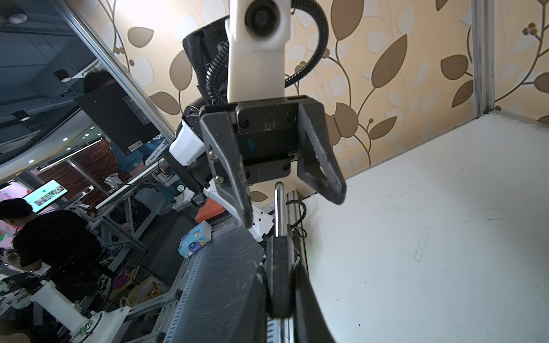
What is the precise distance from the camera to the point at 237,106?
0.521 ft

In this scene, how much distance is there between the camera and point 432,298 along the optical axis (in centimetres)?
36.8

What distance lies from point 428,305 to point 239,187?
18.03 inches

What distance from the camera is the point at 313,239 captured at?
612mm

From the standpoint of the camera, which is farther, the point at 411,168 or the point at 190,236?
the point at 190,236

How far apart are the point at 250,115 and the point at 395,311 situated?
0.458m

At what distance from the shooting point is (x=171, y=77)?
63.6 cm

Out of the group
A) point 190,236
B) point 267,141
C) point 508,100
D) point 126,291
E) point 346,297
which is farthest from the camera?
point 126,291

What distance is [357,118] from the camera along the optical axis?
2.328 feet

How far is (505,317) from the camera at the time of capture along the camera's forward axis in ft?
1.010

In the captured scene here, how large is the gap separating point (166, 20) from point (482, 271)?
3.114ft

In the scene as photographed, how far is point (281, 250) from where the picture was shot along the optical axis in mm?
85

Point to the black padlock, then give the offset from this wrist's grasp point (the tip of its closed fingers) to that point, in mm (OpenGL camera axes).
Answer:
(279, 282), offset (0, 6, 15)

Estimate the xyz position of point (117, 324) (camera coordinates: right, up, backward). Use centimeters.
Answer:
(-60.5, -54.6, -70.9)

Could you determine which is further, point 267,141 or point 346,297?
point 346,297

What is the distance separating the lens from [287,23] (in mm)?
129

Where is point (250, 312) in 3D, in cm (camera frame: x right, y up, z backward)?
(-1.1, -4.7, -6.7)

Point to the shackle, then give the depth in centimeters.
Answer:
[279,208], 10.0 centimeters

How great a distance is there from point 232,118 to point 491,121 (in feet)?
2.766
